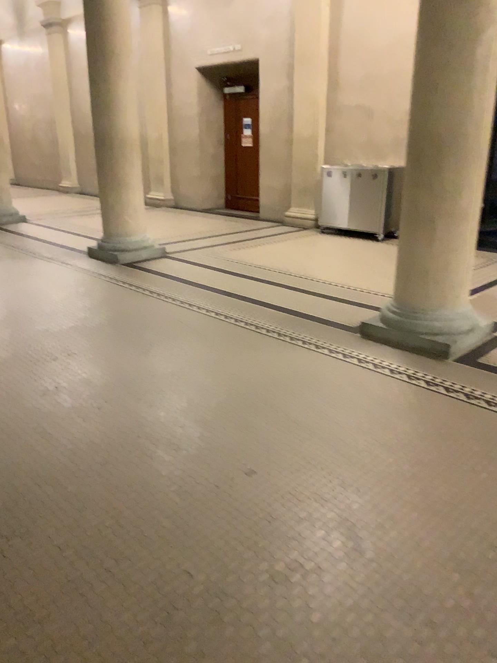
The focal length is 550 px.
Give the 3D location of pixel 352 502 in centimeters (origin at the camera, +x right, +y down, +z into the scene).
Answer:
(44, 75, 231)

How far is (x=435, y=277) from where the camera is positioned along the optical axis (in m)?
3.86

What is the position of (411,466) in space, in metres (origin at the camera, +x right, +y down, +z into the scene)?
(0.77, 0.66, 2.56)

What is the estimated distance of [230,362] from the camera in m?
3.77

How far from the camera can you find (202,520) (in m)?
2.20

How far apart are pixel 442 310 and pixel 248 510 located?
2311 millimetres

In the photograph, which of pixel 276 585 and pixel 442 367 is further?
pixel 442 367

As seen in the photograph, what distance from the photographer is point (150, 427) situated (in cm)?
292

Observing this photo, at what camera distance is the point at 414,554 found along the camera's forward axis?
2021mm

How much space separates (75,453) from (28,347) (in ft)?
5.30

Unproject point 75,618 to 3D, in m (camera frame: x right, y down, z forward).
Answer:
(-0.55, 0.94, 1.75)

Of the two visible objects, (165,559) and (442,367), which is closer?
(165,559)

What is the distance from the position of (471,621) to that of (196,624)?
0.87 meters

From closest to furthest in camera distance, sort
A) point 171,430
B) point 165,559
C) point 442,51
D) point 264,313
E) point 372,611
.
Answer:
1. point 372,611
2. point 165,559
3. point 171,430
4. point 442,51
5. point 264,313

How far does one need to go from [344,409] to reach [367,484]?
2.37 feet

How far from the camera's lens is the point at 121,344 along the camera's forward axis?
407cm

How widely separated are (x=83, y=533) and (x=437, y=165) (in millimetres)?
3041

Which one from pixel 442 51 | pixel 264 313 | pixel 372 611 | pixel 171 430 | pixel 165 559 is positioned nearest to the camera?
pixel 372 611

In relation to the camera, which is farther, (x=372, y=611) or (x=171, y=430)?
(x=171, y=430)

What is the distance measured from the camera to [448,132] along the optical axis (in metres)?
3.54

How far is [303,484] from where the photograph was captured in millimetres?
2430

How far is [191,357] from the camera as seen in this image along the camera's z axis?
3.84 m

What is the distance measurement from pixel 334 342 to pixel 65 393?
198cm
